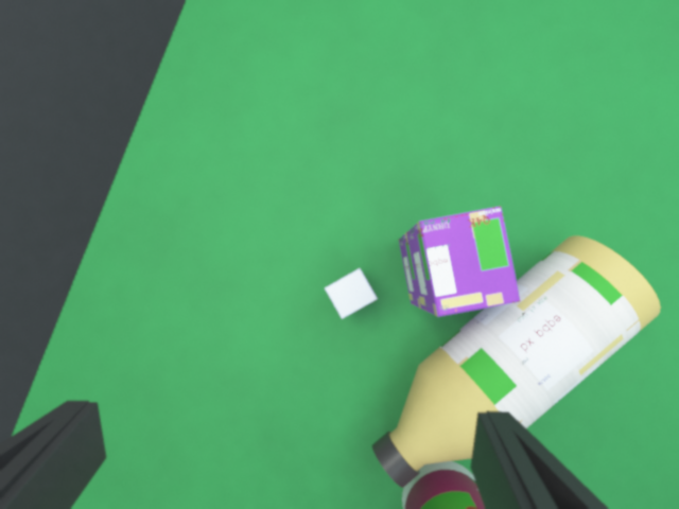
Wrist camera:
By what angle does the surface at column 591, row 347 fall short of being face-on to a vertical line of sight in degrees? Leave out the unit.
21

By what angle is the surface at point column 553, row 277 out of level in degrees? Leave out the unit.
55

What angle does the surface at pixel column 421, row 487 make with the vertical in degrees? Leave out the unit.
0

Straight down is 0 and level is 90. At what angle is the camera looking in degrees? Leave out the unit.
4

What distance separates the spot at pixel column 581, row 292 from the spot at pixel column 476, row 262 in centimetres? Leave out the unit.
8.0

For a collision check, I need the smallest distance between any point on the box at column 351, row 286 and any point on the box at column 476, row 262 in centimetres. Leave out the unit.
2.5

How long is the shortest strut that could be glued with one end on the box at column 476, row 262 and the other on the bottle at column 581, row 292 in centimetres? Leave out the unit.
0.9

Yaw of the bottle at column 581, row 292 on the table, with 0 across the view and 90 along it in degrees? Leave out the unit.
40

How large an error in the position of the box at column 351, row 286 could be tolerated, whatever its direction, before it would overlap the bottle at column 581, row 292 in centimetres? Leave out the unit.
5.0

